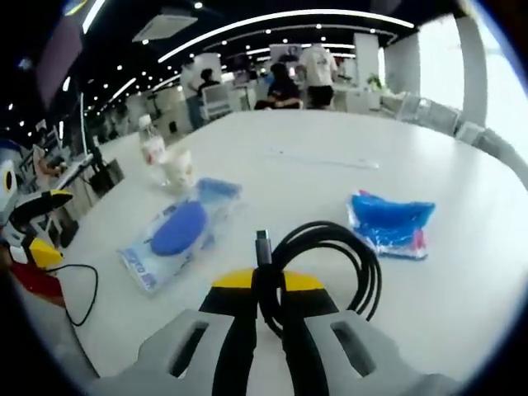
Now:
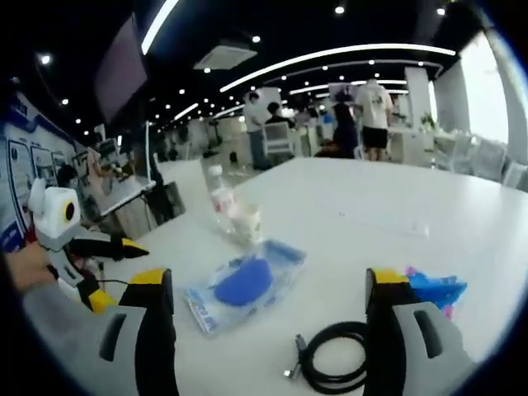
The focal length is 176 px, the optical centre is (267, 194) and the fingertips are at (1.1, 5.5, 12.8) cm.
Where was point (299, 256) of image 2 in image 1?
[233, 189]
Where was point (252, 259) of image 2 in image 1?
[185, 202]
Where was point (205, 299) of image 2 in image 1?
[142, 254]
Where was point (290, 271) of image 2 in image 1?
[226, 206]
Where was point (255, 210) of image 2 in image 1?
[184, 151]
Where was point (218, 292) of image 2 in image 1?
[154, 244]
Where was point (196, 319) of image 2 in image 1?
[134, 279]
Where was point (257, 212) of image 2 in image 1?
[187, 152]
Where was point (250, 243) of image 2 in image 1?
[183, 188]
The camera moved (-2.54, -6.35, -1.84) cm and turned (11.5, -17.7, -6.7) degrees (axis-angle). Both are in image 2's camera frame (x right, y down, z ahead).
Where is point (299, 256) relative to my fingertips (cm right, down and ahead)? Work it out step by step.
Same point in image 1: (233, 189)
Lens distortion: too large to triangulate
Depth: about 28.6 cm
Right of the camera: about 5.4 cm
Down from the camera: about 10.7 cm
From the fingertips = (right, down, depth) - fingertips = (5.4, 10.7, 28.6) - (1.1, 5.5, 12.8) = (4.3, 5.2, 15.8) cm
Is that point where the fingertips would close? no
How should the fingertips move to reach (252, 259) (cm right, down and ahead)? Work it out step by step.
Same point in image 1: (185, 202)
Lens distortion: too large to triangulate
Depth: about 32.0 cm
Right of the camera: about -3.0 cm
Down from the camera: about 12.5 cm
From the fingertips = (right, down, depth) - fingertips = (-3.0, 12.5, 32.0) - (1.1, 5.5, 12.8) = (-4.1, 7.0, 19.2) cm
Is that point where the fingertips would close? no
